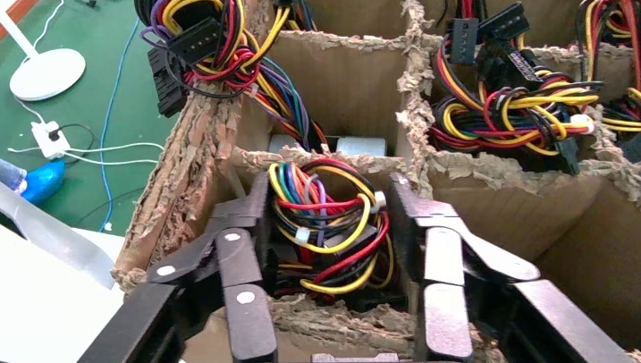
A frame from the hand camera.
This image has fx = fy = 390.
(1) How far from the camera would you say the cardboard box at <494, 221> is in cm? Answer in a sentence.
Solution: The depth is 20.1 cm.
